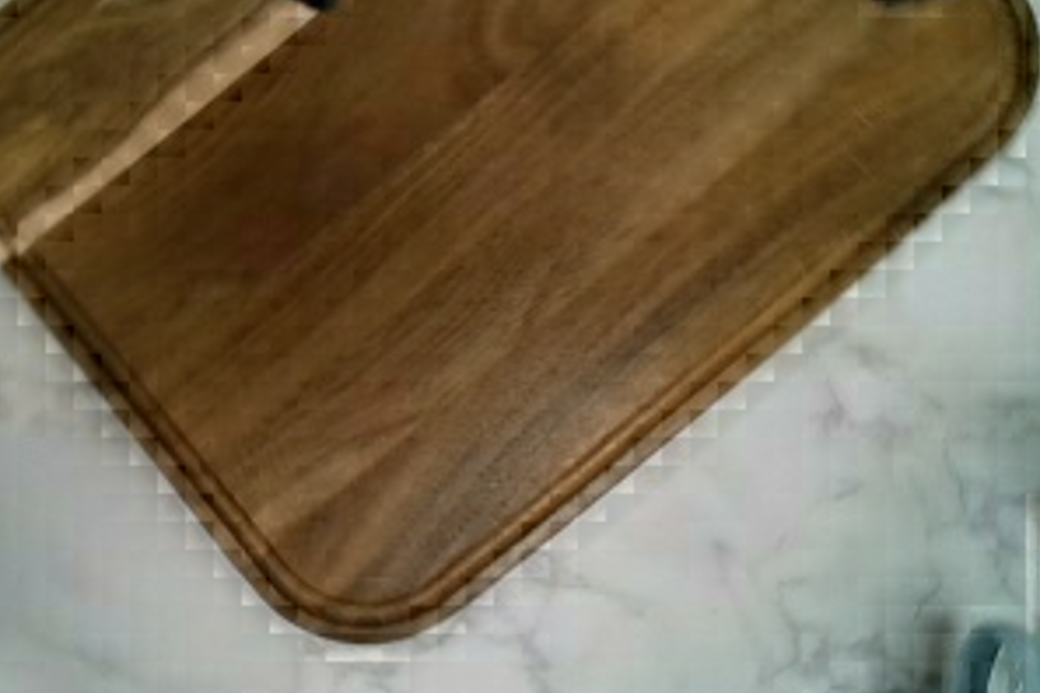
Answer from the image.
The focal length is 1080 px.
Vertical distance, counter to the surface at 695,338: 1.5 cm.
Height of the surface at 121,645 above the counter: 0.0 cm.
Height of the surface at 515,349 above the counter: 1.5 cm.
